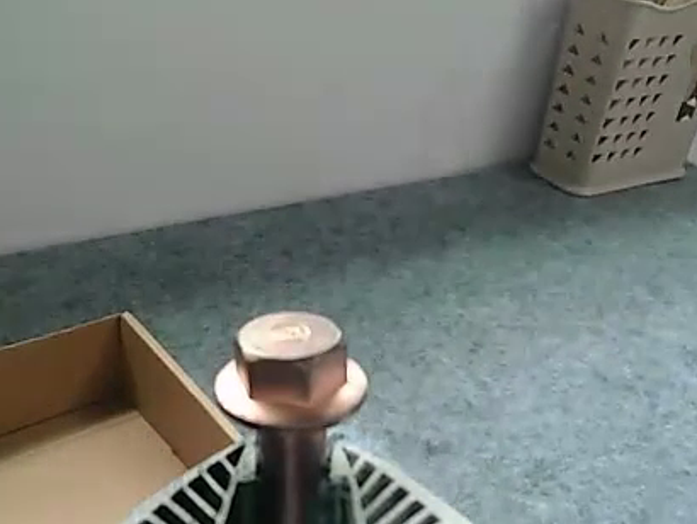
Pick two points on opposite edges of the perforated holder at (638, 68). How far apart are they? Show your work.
Real size ~ 15.0 cm
Edge pixels: (616, 189), (658, 7)
Size in the image = sqrt((658 - 616)**2 + (189 - 7)**2) = 187 px
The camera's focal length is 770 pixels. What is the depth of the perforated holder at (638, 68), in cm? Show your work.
Depth = focal length * real size / size in the image = 770 * 15.0 / 187 = 61.8 cm
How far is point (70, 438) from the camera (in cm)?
36.9
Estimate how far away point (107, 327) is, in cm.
38.4
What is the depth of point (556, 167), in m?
0.66
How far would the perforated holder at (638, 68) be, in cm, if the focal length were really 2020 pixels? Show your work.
Depth = focal length * real size / size in the image = 2020 * 15.0 / 187 = 162.0 cm
